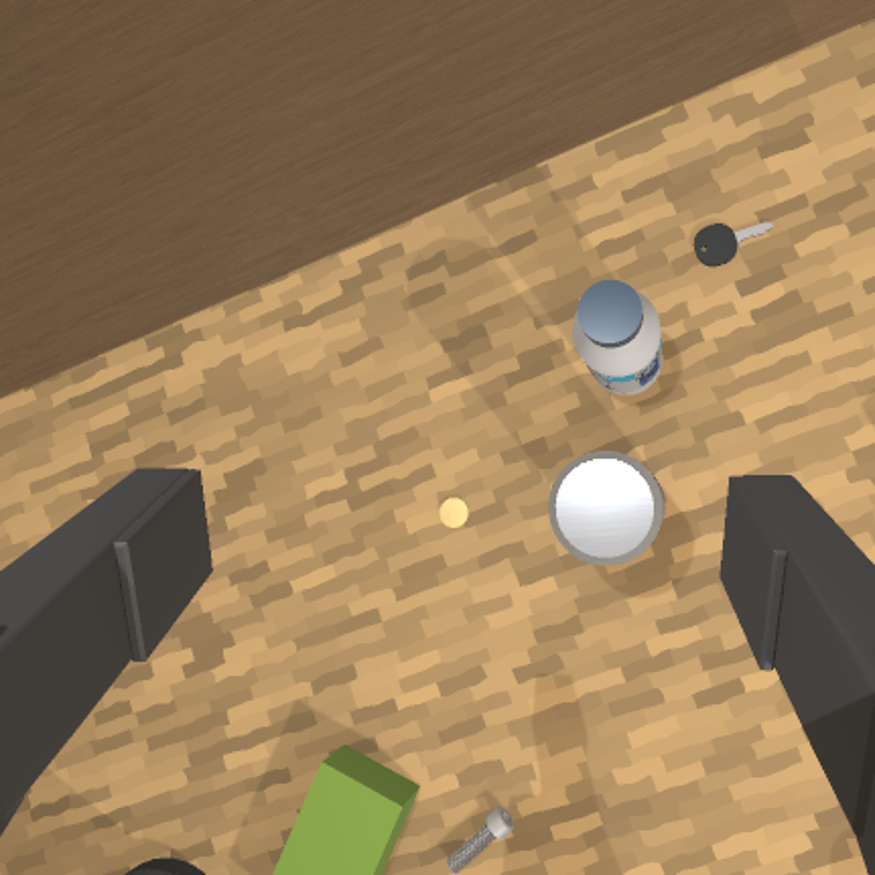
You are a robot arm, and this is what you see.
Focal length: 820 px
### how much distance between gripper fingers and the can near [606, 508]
24.6 centimetres

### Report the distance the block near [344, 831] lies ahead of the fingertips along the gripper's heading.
25.7 centimetres

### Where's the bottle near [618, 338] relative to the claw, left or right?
right

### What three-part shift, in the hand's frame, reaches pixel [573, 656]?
right by 3.8 centimetres, down by 24.0 centimetres, forward by 30.8 centimetres

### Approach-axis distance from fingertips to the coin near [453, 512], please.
35.3 centimetres

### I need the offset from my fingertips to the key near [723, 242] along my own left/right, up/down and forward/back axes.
right by 13.0 centimetres, up by 0.1 centimetres, forward by 39.3 centimetres

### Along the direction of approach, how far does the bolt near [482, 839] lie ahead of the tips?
26.2 centimetres

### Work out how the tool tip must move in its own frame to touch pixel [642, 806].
right by 7.9 centimetres, down by 31.5 centimetres, forward by 26.7 centimetres

